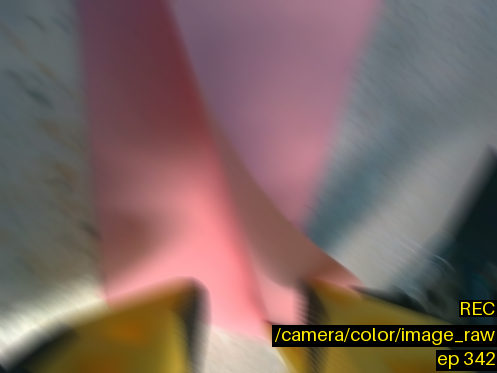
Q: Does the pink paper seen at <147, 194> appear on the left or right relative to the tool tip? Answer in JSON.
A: {"result": "left"}
